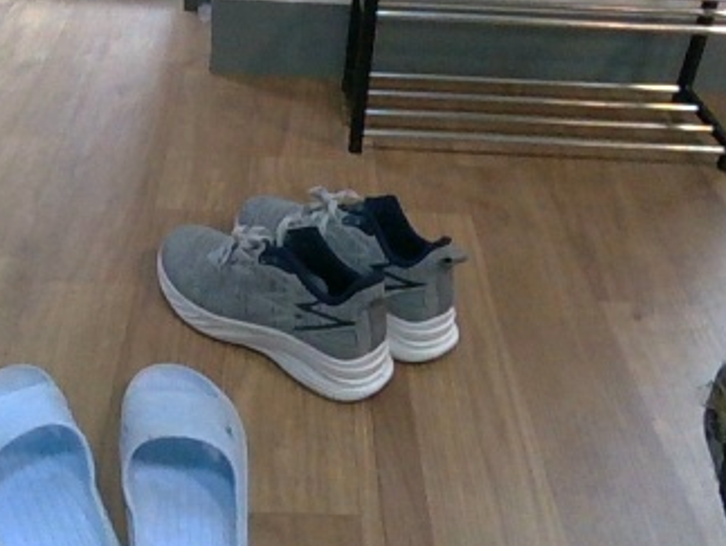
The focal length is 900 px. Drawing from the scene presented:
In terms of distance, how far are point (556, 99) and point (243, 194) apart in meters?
0.51

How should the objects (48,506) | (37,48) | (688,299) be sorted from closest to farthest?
1. (48,506)
2. (688,299)
3. (37,48)

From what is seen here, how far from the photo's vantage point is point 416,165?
3.773 ft

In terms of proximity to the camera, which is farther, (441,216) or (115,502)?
(441,216)

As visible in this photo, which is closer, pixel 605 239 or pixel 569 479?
pixel 569 479

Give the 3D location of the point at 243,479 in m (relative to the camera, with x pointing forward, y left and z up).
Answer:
(0.674, 0.089, -0.152)

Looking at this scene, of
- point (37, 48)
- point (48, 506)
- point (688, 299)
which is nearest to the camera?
point (48, 506)

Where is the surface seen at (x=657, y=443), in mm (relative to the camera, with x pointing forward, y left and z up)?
(797, -244, -141)

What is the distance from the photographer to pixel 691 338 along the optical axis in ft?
3.00

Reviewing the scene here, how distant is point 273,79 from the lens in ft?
4.36

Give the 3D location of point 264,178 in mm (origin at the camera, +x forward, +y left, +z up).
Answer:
(1098, 122, 117)

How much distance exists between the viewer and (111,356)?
819mm

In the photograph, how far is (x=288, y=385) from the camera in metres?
0.81

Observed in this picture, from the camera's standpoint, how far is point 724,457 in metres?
0.10

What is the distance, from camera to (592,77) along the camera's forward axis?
135.4 centimetres

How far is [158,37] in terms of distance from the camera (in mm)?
1442

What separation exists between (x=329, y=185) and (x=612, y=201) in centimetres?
33.9

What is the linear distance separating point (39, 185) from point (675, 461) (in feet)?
2.44

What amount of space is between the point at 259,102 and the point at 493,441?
666 millimetres

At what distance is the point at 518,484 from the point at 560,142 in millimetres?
573

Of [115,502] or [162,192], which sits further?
[162,192]

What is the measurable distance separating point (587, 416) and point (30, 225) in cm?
61.7

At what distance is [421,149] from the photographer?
1185mm
